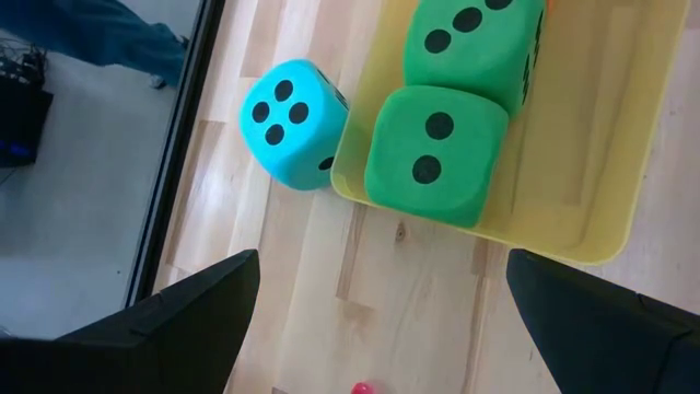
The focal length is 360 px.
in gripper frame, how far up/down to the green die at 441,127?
Shift 2.4 centimeters up.
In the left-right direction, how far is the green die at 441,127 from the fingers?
About 4.2 centimeters right, I think.
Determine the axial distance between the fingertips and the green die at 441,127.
11.8 centimeters or so.
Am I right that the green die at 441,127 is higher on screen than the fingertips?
Yes.
